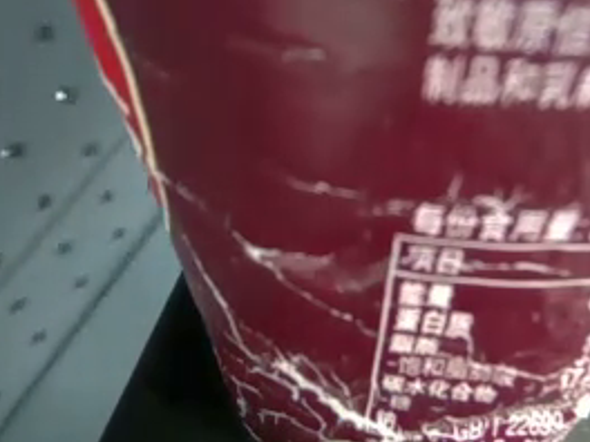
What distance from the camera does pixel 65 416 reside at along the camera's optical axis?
0.856 feet

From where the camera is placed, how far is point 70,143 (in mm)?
232

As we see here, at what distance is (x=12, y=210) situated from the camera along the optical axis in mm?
219

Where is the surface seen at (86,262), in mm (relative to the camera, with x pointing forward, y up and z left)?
(266, -15, 75)

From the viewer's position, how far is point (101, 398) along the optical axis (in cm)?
26.6

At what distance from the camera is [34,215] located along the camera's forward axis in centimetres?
22.8

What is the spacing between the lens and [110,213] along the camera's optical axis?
26.9 centimetres

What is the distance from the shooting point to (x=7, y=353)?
24.2cm

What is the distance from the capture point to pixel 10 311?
235mm

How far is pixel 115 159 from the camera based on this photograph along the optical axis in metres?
0.26
